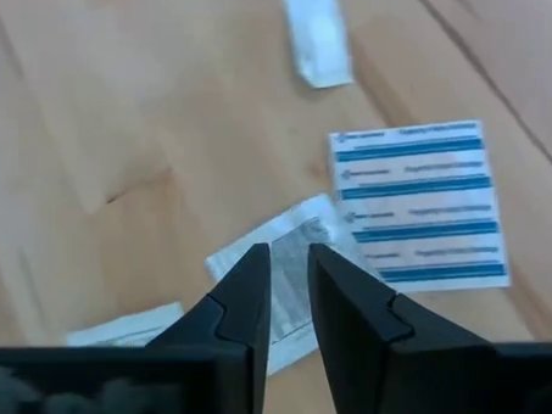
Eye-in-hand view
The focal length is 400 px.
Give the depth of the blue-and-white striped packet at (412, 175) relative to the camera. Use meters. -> The blue-and-white striped packet at (412, 175) sits about 0.157 meters away.
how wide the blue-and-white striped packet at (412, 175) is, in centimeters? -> Around 5.7 centimeters across.
